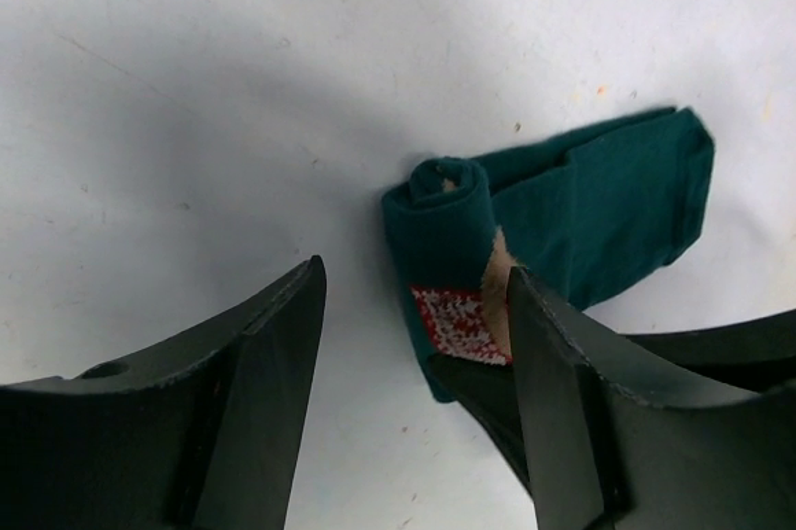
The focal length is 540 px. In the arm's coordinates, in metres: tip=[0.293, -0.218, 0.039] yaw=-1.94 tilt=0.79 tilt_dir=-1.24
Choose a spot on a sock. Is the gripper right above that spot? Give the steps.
Sock: pixel (596, 206)
Going straight down, the gripper lands at: (363, 237)
Offset right in the picture ≈ 0.108 m
Offset up in the picture ≈ -0.013 m, after correcting for the viewing angle (in raw pixels, the point is above the landing spot)
Picture right, in the arm's axes = (cos(yaw), sin(yaw)) = (cos(-1.94), sin(-1.94)) = (-0.361, -0.933)
Picture up, in the arm's axes = (-sin(yaw), cos(yaw)) = (0.933, -0.361)
Move = offset right · picture right + offset up · picture up = 0.108 · (-0.361, -0.933) + (-0.013) · (0.933, -0.361) = (-0.051, -0.096) m
Target = tip + move = (0.293, -0.218) + (-0.051, -0.096) = (0.242, -0.314) m
Length of the move = √((-0.051)² + (-0.096)²) = 0.109 m
Lined up (within 0.02 m)? 0.109 ≥ 0.02, so no
